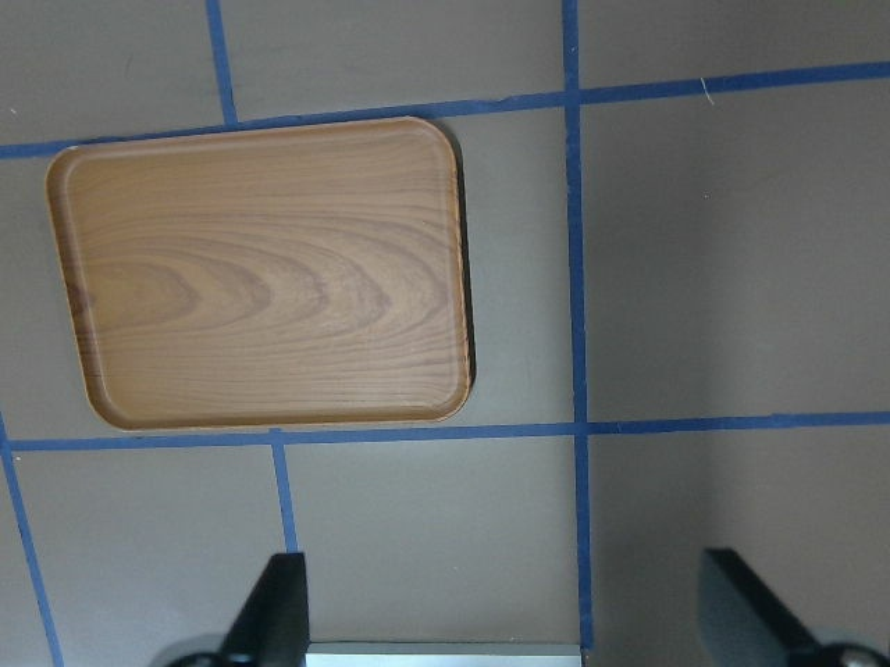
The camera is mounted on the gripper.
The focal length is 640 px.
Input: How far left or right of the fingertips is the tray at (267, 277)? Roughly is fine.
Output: 15 centimetres left, more or less.
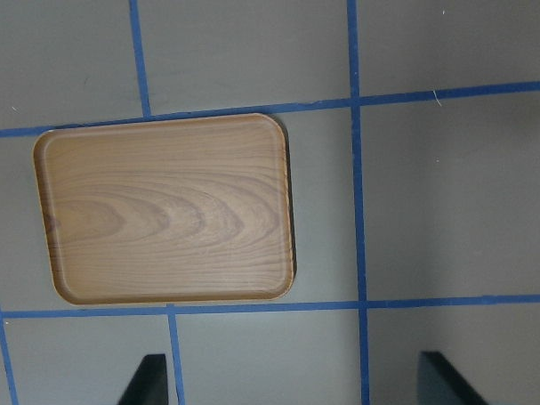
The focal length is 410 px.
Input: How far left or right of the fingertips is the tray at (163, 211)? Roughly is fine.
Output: 13 centimetres left, more or less.
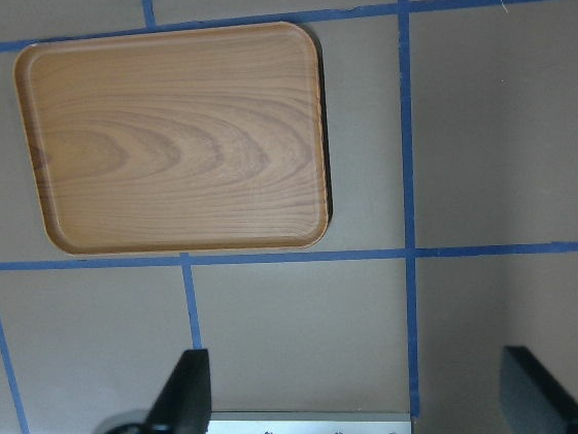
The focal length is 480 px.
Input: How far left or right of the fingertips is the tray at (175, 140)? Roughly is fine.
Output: 16 centimetres left, more or less.
